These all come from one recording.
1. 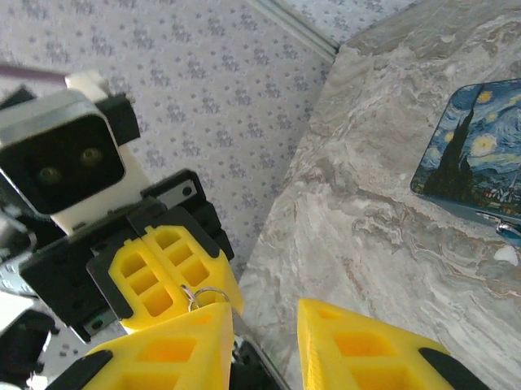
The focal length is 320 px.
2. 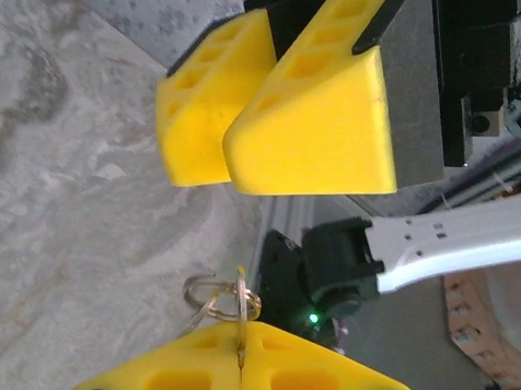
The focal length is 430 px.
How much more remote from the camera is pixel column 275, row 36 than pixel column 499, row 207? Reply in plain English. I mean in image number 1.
The depth gap between pixel column 499, row 207 and the farther pixel column 275, row 36 is 22.1 in.
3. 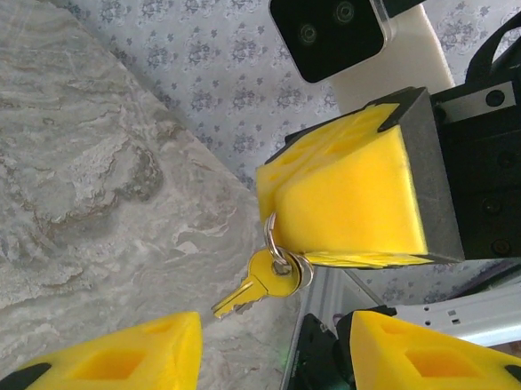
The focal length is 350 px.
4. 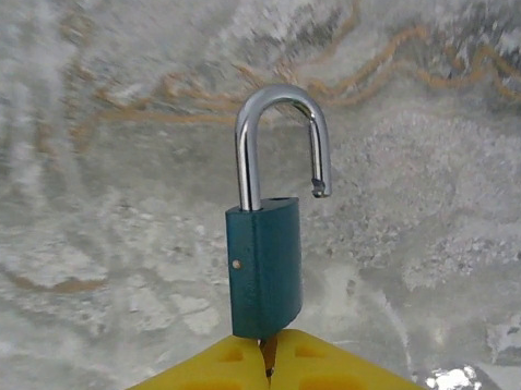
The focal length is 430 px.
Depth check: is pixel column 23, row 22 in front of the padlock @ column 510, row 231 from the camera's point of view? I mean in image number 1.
no
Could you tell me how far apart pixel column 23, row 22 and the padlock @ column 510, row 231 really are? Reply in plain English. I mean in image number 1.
A string stretched from pixel column 23, row 22 to the padlock @ column 510, row 231 would measure 33.7 in.
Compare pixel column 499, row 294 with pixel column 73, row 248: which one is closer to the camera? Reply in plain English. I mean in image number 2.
When pixel column 499, row 294 and pixel column 73, row 248 are compared by distance to the camera, the closer is pixel column 73, row 248.
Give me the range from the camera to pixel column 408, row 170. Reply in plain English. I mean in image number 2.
The distance from the camera to pixel column 408, row 170 comes out to 4.3 in.
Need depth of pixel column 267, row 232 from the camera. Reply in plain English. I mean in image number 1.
From where the picture was taken, pixel column 267, row 232 is about 29.8 in away.
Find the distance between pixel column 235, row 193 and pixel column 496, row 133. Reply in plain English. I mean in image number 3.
The 3D distance between pixel column 235, row 193 and pixel column 496, row 133 comes to 20.6 in.
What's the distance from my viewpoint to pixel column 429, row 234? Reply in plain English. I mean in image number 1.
Pixel column 429, row 234 lies at roughly 15.3 in from the camera.
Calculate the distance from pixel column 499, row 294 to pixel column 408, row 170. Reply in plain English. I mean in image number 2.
In the real scene, pixel column 499, row 294 and pixel column 408, row 170 are separated by 28.8 in, point to point.
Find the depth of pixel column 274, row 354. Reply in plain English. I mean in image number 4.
Along the camera's viewing axis, pixel column 274, row 354 is 3.2 in out.
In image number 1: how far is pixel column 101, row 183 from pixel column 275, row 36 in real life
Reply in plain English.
distance from pixel column 275, row 36 to pixel column 101, row 183 is roughly 31.2 in
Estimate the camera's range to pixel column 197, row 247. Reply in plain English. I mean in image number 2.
Along the camera's viewing axis, pixel column 197, row 247 is 19.2 in out.
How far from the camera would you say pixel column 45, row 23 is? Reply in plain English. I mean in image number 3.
Pixel column 45, row 23 sits 21.7 in from the camera.
